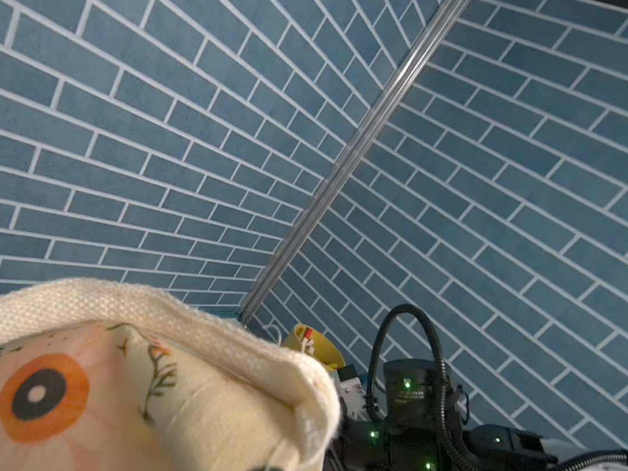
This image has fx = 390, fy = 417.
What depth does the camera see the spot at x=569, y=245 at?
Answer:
30.4 inches
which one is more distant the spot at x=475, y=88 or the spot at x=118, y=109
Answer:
the spot at x=475, y=88
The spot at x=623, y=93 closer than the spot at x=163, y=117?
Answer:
no
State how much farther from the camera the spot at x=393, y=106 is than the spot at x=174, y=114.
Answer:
15.1 inches
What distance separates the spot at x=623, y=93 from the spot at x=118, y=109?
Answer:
30.7 inches
